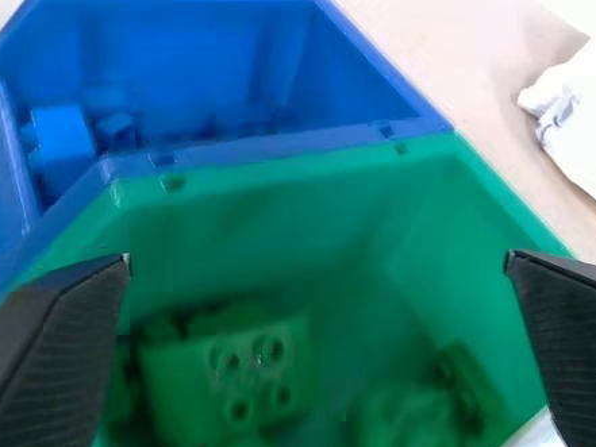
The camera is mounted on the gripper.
nearest to cam (the spot at pixel (81, 293)|the spot at pixel (410, 427)) = the spot at pixel (81, 293)
depth of the spot at pixel (197, 101) = 27.3 cm
measured distance the spot at pixel (81, 293) to the spot at pixel (410, 427) = 14.0 cm
the spot at pixel (70, 342) or the spot at pixel (138, 141) in front = the spot at pixel (70, 342)
the spot at pixel (70, 342) to the spot at pixel (303, 170) dist = 11.2 cm
depth at the spot at pixel (303, 170) = 17.4 cm
the spot at pixel (245, 61) distance from lens = 27.1 cm
